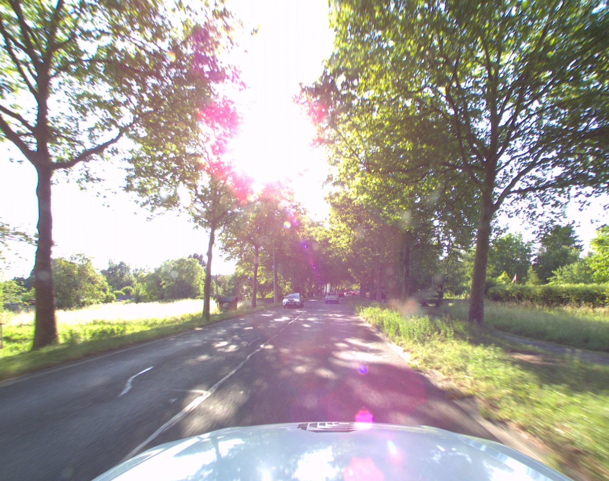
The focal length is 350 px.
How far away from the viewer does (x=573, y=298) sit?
26.0 meters

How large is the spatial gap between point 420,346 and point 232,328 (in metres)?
9.42

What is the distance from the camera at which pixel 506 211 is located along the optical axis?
57.3 ft

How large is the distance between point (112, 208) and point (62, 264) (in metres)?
65.5

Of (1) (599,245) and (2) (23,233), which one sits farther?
(1) (599,245)

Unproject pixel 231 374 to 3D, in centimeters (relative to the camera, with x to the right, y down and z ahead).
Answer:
(-134, 245, 630)

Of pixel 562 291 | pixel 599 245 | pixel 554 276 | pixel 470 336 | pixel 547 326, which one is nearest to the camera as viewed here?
pixel 470 336

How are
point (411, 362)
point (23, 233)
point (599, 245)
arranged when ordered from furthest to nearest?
point (599, 245) > point (23, 233) > point (411, 362)

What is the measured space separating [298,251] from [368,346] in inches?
1431

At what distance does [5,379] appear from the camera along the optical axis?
6173 mm

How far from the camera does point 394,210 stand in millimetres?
18429

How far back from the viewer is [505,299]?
1476 inches

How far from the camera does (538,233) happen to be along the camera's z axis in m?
16.2

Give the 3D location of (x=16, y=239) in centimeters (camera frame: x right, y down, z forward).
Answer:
(-1100, 4, 1417)

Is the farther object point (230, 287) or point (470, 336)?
point (230, 287)

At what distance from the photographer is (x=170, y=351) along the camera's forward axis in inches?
361

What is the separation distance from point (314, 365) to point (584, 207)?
11.8 metres

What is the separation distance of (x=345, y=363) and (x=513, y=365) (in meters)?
3.19

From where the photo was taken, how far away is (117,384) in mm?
5820

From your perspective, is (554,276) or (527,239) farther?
(554,276)

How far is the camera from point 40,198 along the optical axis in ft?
33.9

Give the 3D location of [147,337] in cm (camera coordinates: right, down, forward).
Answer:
(-507, 312, 1129)

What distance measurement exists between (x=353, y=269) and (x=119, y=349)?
53.9 metres
